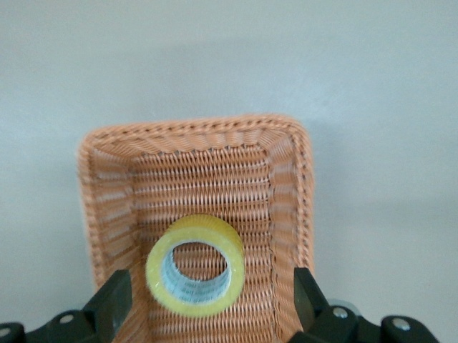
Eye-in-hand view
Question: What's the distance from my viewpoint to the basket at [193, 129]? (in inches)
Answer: 11 inches.

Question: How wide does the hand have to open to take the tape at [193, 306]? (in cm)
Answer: 11 centimeters.

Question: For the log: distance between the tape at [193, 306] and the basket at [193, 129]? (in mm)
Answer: 204 millimeters.

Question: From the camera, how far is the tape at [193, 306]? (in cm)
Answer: 32 centimeters.

